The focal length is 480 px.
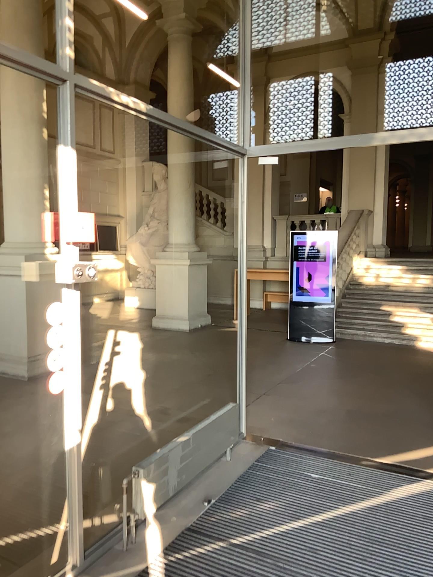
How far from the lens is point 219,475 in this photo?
3.24 meters

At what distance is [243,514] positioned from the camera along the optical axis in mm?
2811

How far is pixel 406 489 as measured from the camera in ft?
10.2

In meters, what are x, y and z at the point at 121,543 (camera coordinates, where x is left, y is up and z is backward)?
(0.49, -1.37, -2.52)

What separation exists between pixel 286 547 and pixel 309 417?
1.96m

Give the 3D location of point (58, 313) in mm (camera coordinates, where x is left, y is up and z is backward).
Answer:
(704, -140, -2150)

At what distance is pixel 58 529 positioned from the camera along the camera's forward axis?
2451 mm

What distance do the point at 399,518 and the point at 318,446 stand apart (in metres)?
1.02

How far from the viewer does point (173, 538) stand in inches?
102

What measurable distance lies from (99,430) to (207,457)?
1.13 metres

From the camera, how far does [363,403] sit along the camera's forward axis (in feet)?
15.6

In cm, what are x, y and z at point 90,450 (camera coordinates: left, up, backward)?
(94, -126, -358)

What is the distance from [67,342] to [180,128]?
58.1 inches

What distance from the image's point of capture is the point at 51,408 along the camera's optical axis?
4496 millimetres

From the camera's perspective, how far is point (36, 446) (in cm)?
369

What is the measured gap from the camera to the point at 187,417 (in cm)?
443
